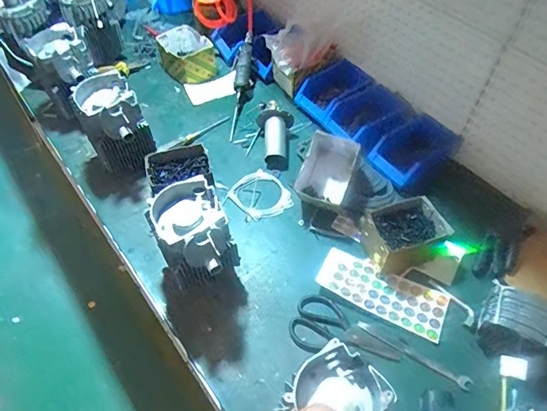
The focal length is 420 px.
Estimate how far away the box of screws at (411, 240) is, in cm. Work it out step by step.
Edge pixels: (367, 253), (441, 215)
Actual span parallel to the image plane ≈ 17.1 cm
Span in the image = √((441 - 367)² + (253 - 215)²) = 83 px
Depth = focal length × actual span / span in the image = 420 × 17.1 / 83 = 86.5 cm
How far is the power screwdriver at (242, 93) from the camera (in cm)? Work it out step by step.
Edge pixels: (250, 32), (230, 142)
Actual span parallel to the image plane ≈ 30.5 cm
Span in the image = √((250 - 230)² + (142 - 32)²) = 112 px
Depth = focal length × actual span / span in the image = 420 × 30.5 / 112 = 114.4 cm
